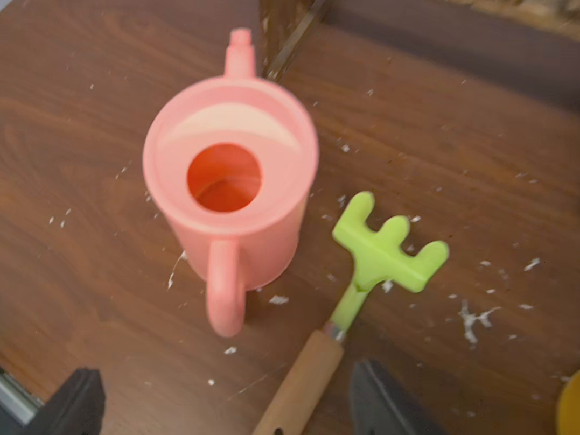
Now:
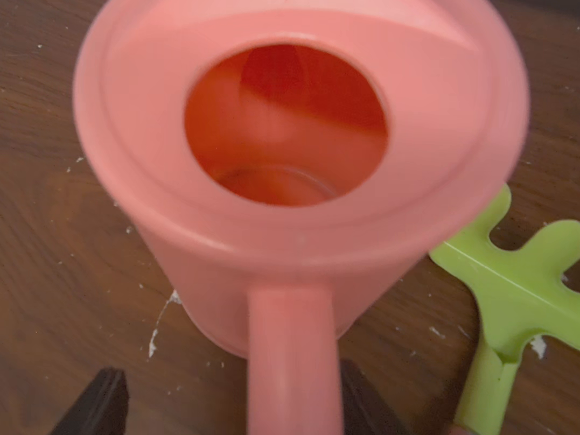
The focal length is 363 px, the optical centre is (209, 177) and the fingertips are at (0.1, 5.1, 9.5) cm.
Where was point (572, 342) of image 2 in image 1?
[403, 284]
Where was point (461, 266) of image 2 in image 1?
[350, 242]
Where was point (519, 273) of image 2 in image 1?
[380, 245]
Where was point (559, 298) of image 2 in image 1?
[400, 259]
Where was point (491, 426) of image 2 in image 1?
[345, 321]
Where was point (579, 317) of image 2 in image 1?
[410, 270]
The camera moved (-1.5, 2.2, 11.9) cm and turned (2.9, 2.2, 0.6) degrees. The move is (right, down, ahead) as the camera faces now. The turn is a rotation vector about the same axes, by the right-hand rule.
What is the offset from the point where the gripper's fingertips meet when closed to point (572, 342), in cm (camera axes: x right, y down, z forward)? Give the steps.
Same point in image 1: (403, 284)
Lens distortion: small
Without the rotation = (403, 284) rotated by (-2.9, -2.2, -0.6) degrees = (390, 300)
Disparity in x = 390 − 572 = -182 px
Pixels from centre = 390 − 209 = 181 px
Depth = (focal length × move right − pixels from centre × move ahead) / disparity = (363 × (-1.5) − 181 × 11.9) / (-182) = (-544.5 − 2153.9) / (-182) = -2698.4 / (-182) = 14.8 cm
Right of the camera ≈ 14.8 cm
Down from the camera ≈ 6.3 cm
Offset = (right, down, depth) − fingertips = (14.8, 6.3, 14.8) − (0.1, 5.1, 9.5) = (14.7, 1.2, 5.3) cm
Between the fingers? no
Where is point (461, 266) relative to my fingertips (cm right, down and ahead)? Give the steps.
Same point in image 1: (350, 242)
Lens distortion: small
Without the rotation = (350, 242) rotated by (-2.9, -2.2, -0.6) degrees = (336, 259)
Disparity in x = 336 − 461 = -125 px
Pixels from centre = 336 − 209 = 127 px
Depth = (focal length × move right − pixels from centre × move ahead) / disparity = (363 × (-1.5) − 127 × 11.9) / (-125) = (-544.5 − 1511.3) / (-125) = -2055.8 / (-125) = 16.4 cm
Right of the camera ≈ 11.4 cm
Down from the camera ≈ 3.8 cm
Offset = (right, down, depth) − fingertips = (11.4, 3.8, 16.4) − (0.1, 5.1, 9.5) = (11.3, -1.3, 6.9) cm
Between the fingers? no
